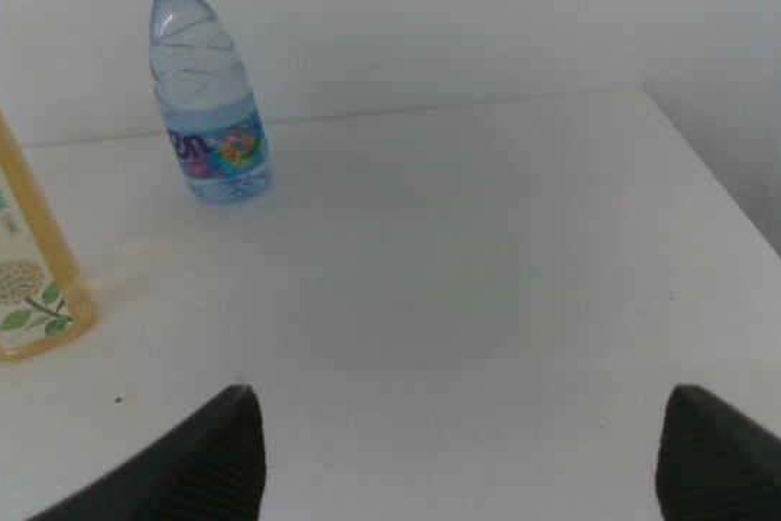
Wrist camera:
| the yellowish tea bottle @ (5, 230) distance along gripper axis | 216 millimeters. |
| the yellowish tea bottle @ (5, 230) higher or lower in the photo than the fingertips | Higher. |
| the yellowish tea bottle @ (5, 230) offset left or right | Left by 221 millimeters. |
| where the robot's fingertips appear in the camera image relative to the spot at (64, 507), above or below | Above. |
